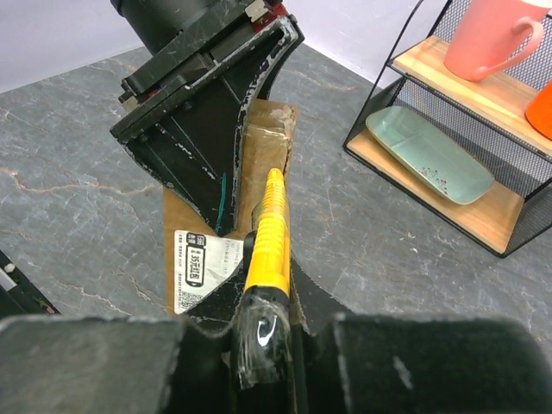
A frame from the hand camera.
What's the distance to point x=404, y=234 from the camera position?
48.7 centimetres
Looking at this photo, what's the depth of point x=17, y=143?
44.0 centimetres
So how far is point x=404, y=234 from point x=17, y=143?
54.3 centimetres
